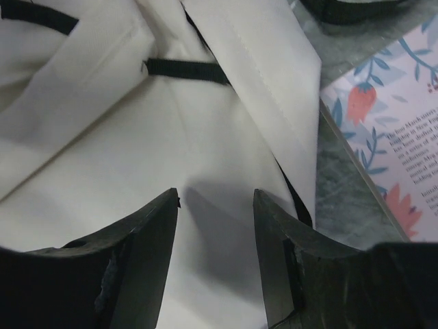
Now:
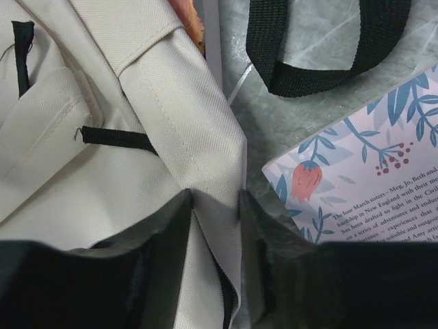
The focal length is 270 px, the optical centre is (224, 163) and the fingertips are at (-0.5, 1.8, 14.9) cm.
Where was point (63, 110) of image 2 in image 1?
[127, 33]
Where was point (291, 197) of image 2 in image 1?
[346, 120]
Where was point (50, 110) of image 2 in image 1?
[112, 33]
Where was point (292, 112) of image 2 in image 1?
[336, 46]
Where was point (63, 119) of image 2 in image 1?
[127, 44]
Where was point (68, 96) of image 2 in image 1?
[133, 17]
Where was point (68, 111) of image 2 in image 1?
[132, 35]
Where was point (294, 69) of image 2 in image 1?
[340, 2]
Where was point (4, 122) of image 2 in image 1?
[57, 48]
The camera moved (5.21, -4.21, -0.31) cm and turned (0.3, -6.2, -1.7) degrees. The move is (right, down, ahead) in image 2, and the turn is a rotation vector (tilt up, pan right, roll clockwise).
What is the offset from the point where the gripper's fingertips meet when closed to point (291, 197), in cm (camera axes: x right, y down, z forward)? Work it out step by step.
Same point in image 1: (346, 120)
Lens distortion: small
Without the rotation = (346, 120) rotated by (-0.3, 6.2, 1.7) degrees = (384, 123)
Disparity in x = 384 - 291 = 93 px
Pixels from centre = 384 - 224 = 160 px
Depth = (focal length · move right - pixels from centre · move ahead) / disparity = (270 · 5.21 - 160 · (-0.31)) / 93 = (1406.7 - (-49.6)) / 93 = 1456.3 / 93 = 15.7 cm
Right of the camera = (x - centre x) · depth / focal length = (291 - 224) · 15.7 / 270 = 3.9 cm
Down from the camera = (y - centre y) · depth / focal length = (197 - 163) · 15.7 / 270 = 2.0 cm
From the fingertips = (right, down, depth) - fingertips = (3.9, 2.0, 15.7) - (-0.5, 1.8, 14.9) = (4.4, 0.2, 0.8) cm
Between the fingers? maybe
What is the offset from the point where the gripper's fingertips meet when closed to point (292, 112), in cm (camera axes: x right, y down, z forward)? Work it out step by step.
Same point in image 1: (336, 46)
Lens distortion: small
Without the rotation = (336, 46) rotated by (-0.3, 6.2, 1.7) degrees = (375, 45)
Disparity in x = 375 - 292 = 83 px
Pixels from centre = 375 - 224 = 151 px
Depth = (focal length · move right - pixels from centre · move ahead) / disparity = (270 · 5.21 - 151 · (-0.31)) / 83 = (1406.7 - (-46.81)) / 83 = 1453.51 / 83 = 17.5 cm
Right of the camera = (x - centre x) · depth / focal length = (292 - 224) · 17.5 / 270 = 4.4 cm
Down from the camera = (y - centre y) · depth / focal length = (112 - 163) · 17.5 / 270 = -3.3 cm
From the fingertips = (right, down, depth) - fingertips = (4.4, -3.3, 17.5) - (-0.5, 1.8, 14.9) = (4.9, -5.1, 2.6) cm
Between the fingers? no
